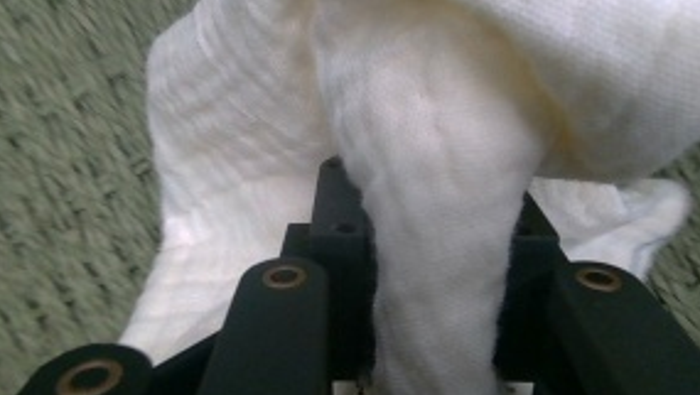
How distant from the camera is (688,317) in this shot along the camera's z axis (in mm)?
134

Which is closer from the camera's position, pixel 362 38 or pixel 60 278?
pixel 362 38

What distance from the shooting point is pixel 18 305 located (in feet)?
0.47

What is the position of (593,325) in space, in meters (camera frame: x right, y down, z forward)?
(0.031, 0.016, 0.067)

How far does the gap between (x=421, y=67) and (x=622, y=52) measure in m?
0.03

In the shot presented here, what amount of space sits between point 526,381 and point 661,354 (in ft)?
0.09

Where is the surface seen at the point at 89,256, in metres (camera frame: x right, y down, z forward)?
(-0.067, 0.015, 0.141)

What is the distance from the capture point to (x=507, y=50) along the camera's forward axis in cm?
7.7

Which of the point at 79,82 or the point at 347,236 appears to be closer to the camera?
the point at 347,236

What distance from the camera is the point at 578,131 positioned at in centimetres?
7.8

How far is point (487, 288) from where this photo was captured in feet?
0.27

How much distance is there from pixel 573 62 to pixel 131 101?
110mm

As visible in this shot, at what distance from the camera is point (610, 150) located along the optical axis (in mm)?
79

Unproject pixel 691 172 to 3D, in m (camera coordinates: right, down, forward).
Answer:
(0.088, -0.006, 0.132)

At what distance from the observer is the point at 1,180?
0.466 feet

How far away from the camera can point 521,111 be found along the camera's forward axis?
79 millimetres

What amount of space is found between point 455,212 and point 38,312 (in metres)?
0.12

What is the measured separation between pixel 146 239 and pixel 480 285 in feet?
0.31

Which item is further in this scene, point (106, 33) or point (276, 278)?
point (106, 33)

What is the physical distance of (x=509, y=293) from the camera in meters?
0.08

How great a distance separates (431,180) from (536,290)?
24mm
